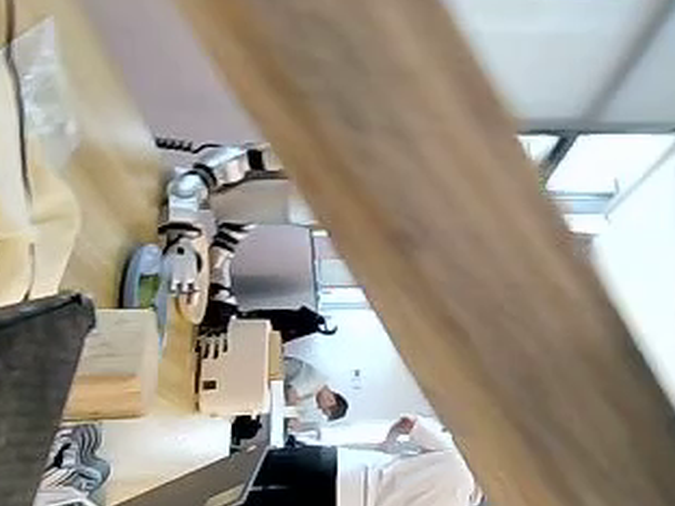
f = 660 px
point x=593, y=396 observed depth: 80 millimetres.
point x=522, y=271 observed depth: 81 millimetres.
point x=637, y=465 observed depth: 79 millimetres.
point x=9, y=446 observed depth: 78 millimetres.
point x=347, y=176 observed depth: 81 millimetres.
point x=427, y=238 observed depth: 81 millimetres.
